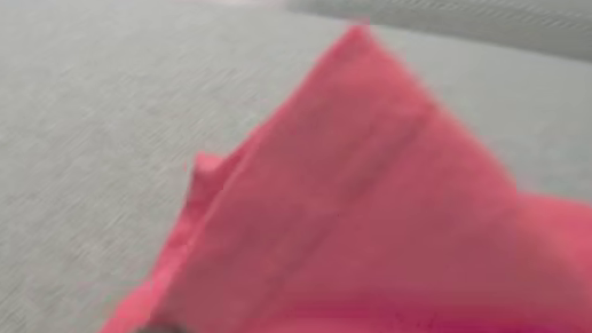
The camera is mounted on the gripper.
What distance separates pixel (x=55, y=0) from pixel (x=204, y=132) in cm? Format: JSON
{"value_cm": 24.3}
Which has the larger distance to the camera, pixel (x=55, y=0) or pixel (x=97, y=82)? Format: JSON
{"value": "pixel (x=55, y=0)"}
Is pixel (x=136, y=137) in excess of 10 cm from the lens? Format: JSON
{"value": true}
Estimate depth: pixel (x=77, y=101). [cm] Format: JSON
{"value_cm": 26.6}
